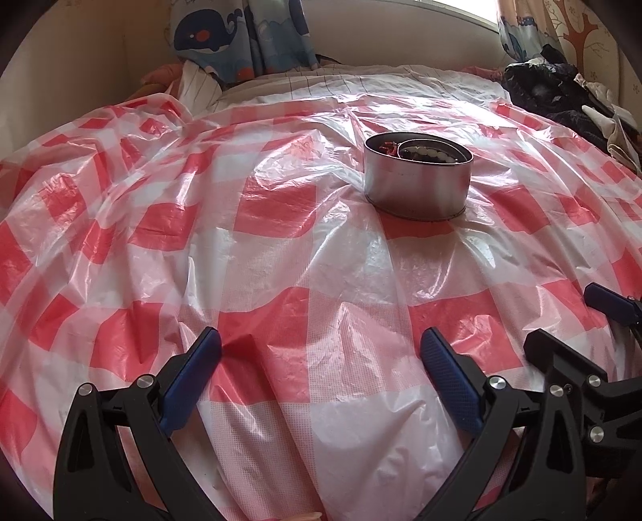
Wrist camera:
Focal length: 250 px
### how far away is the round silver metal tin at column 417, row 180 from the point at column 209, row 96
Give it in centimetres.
74 centimetres

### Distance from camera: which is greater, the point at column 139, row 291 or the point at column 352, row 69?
the point at column 352, row 69

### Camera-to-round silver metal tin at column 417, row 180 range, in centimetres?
16 centimetres

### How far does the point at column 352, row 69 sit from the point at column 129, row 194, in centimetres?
92 centimetres

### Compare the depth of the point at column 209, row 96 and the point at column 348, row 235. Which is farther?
the point at column 209, row 96

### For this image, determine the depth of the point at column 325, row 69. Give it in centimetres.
74 centimetres

